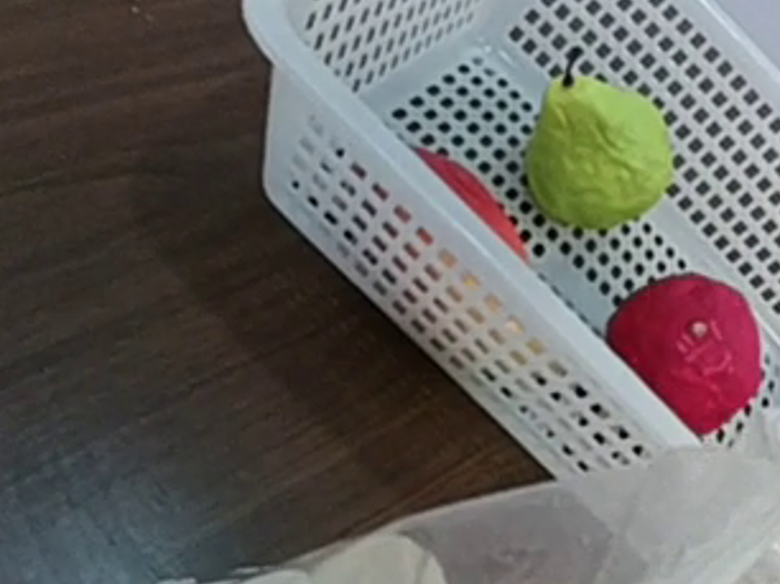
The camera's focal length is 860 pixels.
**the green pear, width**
69 millimetres

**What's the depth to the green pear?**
372 millimetres

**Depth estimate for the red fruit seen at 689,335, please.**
350 millimetres

